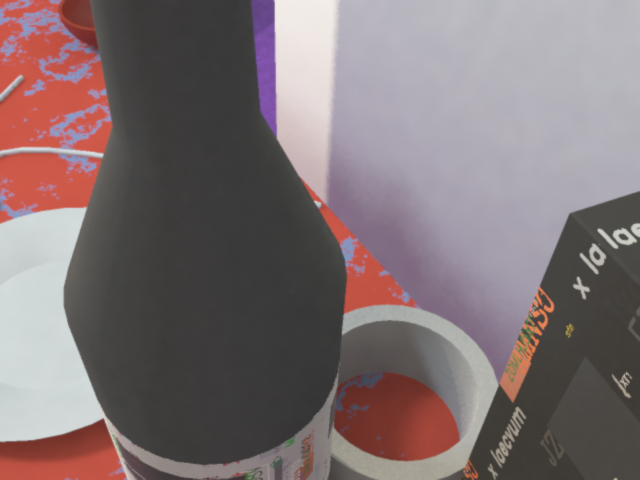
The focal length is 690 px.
Q1. What's the camera depth reading for the spot at <154, 50>? Measure in inches.
A1. ~4.8 inches

Q2. How far is the spot at <461, 140> from the spot at <89, 238>? Measure in inches.
A2. ~26.2 inches

Q3. Give me the direct distance from the spot at <154, 50> to the spot at <330, 390>. Measure in inches.
A3. ~4.6 inches

Q4. the spot at <461, 140> or the spot at <330, 390> nearer to camera
A4. the spot at <330, 390>

